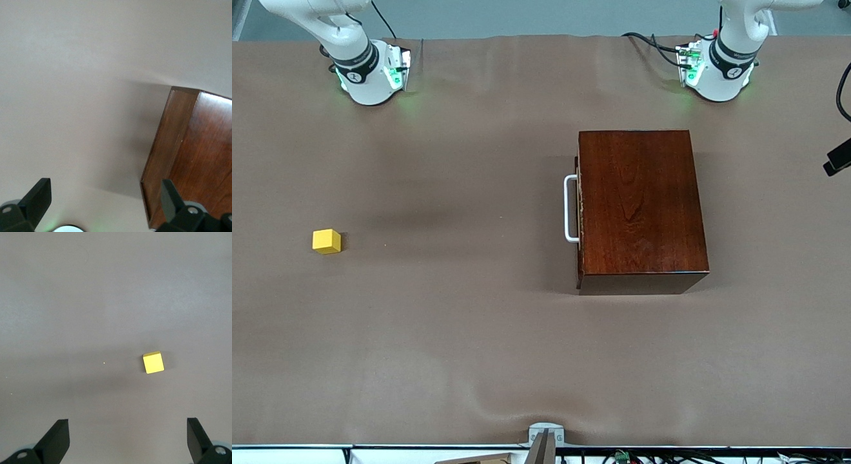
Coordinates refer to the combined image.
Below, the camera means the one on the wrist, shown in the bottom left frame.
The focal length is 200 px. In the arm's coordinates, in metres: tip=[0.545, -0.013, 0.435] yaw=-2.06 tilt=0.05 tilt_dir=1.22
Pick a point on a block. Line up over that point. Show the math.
Block: at (152, 362)
Going straight down, the gripper lands at: (144, 350)
Gap right in the image ~ 0.024 m
Gap up in the image ~ -0.027 m
Image right, in the arm's axes = (cos(yaw), sin(yaw)) = (cos(-2.06), sin(-2.06)) = (-0.470, -0.883)
Image up, in the arm's axes = (-sin(yaw), cos(yaw)) = (0.883, -0.470)
Move = gap right * image right + gap up * image up = 0.024 * (-0.470, -0.883) + (-0.027) * (0.883, -0.470) = (-0.035, -0.009) m
New position = tip + move = (0.545, -0.013) + (-0.035, -0.009) = (0.510, -0.022) m
Distance to move = sqrt((-0.035)**2 + (-0.009)**2) = 0.036 m
Lined up already (within 0.02 m)? 0.036 >= 0.02, so no
